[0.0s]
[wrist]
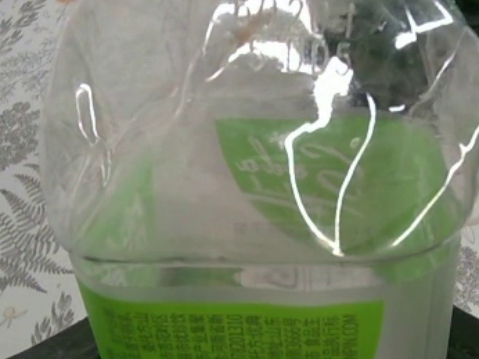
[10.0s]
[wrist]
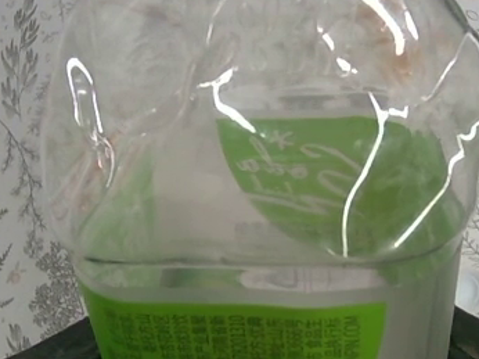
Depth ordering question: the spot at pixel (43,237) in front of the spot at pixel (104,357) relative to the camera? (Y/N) N
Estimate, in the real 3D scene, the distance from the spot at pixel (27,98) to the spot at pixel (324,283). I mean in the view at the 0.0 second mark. Approximately 522 millimeters
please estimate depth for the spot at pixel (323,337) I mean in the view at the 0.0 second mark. Approximately 68 millimeters
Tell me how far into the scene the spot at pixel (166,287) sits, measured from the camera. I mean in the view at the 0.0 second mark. Approximately 69 millimeters
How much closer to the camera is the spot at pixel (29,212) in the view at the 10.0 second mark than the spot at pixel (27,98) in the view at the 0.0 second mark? 88 millimeters
